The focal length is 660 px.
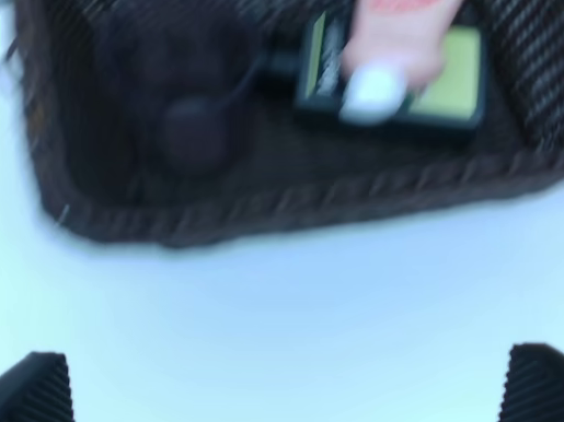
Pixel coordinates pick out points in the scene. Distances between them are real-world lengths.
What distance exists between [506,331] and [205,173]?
19.3 cm

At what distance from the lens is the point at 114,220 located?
0.309m

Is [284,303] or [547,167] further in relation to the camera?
[284,303]

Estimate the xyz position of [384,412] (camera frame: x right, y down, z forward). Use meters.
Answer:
(0.055, 0.108, 0.363)

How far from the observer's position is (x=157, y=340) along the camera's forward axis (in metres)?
0.370

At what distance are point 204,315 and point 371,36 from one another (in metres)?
0.180

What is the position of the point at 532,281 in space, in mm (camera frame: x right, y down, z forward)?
(142, 40, 385)

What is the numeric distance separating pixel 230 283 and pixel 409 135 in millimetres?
136

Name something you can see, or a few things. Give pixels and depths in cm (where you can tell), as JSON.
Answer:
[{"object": "purple cup", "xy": [182, 77]}, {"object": "green-labelled bottle", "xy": [450, 88], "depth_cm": 38.2}]

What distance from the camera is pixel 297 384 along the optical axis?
0.366m

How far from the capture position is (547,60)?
403 millimetres

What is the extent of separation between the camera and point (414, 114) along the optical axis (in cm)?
37.8

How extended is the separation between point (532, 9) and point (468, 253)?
156mm

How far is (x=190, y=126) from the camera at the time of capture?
0.361 metres

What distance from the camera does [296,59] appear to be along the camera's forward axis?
41.6 centimetres

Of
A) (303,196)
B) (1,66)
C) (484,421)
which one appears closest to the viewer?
(303,196)

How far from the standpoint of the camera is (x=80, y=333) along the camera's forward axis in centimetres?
36.9

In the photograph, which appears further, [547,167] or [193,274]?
[193,274]
